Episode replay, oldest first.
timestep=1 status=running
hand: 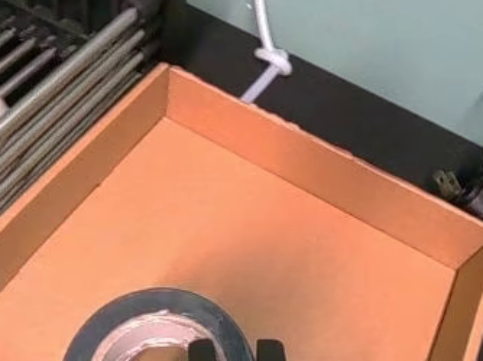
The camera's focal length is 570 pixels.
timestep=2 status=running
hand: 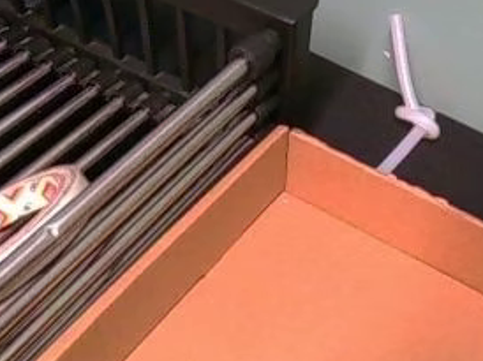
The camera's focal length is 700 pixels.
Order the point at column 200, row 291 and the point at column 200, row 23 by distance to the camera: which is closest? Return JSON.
{"estimate": "point at column 200, row 291"}
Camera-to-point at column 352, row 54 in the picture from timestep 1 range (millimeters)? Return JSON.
{"estimate_mm": 386}
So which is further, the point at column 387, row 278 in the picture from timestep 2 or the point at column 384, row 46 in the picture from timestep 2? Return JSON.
{"estimate": "point at column 384, row 46 in the picture from timestep 2"}
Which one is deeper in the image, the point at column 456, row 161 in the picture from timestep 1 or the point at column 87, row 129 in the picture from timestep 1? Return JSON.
{"estimate": "point at column 456, row 161 in the picture from timestep 1"}
